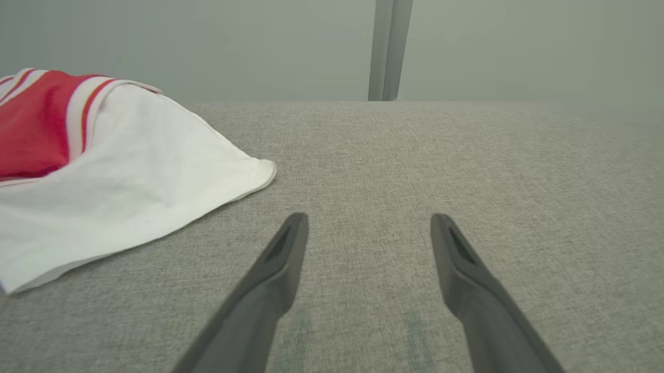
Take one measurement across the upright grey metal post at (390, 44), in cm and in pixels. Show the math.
Actual span: about 6.2 cm
Endpoints: (372, 43), (405, 46)
Span in the image = sqrt((405 - 372)^2 + (46 - 43)^2) = 33 px
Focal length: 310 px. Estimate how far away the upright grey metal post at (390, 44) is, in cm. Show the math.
Depth = focal length * actual span / span in the image = 310 * 6.2 / 33 = 58.2 cm
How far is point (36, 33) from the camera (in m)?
0.401
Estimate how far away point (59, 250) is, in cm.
12.8
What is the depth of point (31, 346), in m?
0.107
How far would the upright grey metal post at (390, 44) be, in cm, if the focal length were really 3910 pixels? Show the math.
Depth = focal length * actual span / span in the image = 3910 * 6.2 / 33 = 734.6 cm
